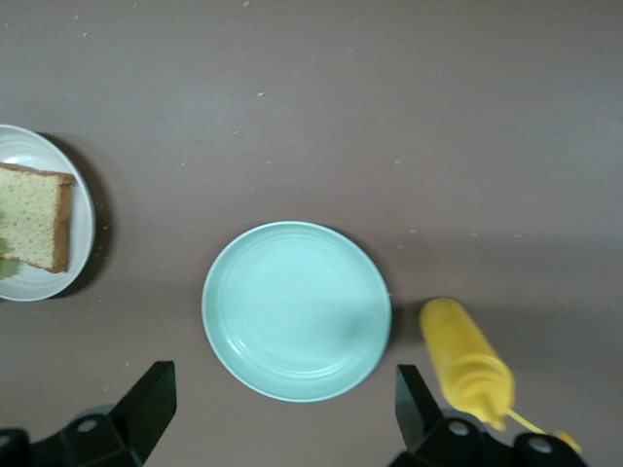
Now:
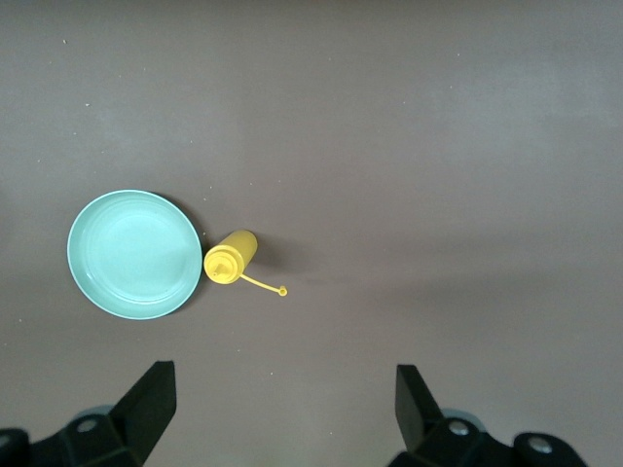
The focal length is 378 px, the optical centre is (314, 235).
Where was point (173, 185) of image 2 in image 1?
[359, 220]
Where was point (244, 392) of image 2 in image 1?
out of view
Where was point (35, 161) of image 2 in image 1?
[178, 165]
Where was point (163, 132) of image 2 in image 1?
[358, 144]
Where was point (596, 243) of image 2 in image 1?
out of view
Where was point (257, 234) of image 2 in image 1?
[468, 306]
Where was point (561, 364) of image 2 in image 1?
out of view
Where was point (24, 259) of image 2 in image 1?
[144, 289]
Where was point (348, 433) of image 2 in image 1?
out of view
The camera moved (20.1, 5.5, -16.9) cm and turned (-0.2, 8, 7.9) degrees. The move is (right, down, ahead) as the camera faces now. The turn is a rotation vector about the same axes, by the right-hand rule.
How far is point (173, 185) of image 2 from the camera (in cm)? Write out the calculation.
Same point in image 1: (359, 220)
Lens distortion: small
Without the rotation = (359, 220) rotated by (0.2, -8, -7.9) degrees = (304, 216)
Shift in x = 304 - 173 = 131 px
Pixels from centre = 304 - 314 = -10 px
Depth = (focal length * move right - pixels from centre * move ahead) / shift = (378 * 20.1 - (-10) * (-16.9)) / 131 = (7597.8 - 169) / 131 = 7428.8 / 131 = 56.7 cm
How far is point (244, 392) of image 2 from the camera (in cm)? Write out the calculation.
Same point in image 1: out of view, so can't triangulate
Depth by eye ~ 62.9 cm
